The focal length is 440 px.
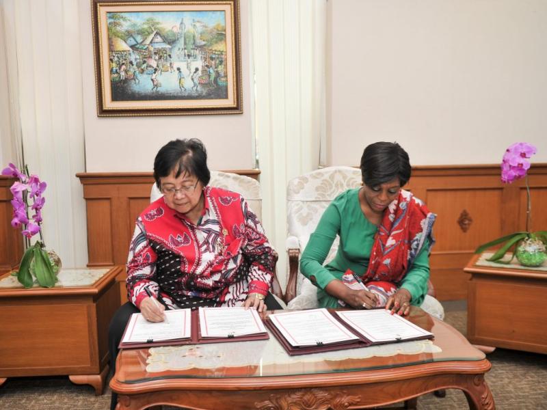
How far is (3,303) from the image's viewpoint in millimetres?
2104

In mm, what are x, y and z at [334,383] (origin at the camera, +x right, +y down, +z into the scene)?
(152, 444, 1100)

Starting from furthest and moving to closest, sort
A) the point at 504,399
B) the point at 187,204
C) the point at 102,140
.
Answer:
the point at 102,140, the point at 504,399, the point at 187,204

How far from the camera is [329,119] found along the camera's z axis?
11.3ft

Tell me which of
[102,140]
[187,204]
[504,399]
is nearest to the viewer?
[187,204]

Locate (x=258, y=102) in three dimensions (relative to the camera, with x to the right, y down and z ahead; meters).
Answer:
(-0.11, -0.79, 3.41)

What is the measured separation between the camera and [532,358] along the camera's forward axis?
255 centimetres

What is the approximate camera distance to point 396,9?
3330 millimetres

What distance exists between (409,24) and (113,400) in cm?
318

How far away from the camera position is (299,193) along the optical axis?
8.86 feet

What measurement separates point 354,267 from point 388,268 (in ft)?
0.58

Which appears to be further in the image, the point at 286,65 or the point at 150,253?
the point at 286,65

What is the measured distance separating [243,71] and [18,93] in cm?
169

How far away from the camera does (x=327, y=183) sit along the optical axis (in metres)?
2.71

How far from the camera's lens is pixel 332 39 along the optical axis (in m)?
3.31

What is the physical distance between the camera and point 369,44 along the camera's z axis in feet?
11.0

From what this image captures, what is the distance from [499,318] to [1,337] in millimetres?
2579

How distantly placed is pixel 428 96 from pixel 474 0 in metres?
0.80

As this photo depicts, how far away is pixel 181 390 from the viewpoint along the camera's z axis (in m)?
1.09

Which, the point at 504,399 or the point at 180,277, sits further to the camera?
the point at 504,399

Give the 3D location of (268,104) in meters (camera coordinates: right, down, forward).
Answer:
(-0.04, -0.78, 3.42)

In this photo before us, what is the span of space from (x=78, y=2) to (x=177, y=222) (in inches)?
88.8

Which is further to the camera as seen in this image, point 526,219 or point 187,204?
point 526,219
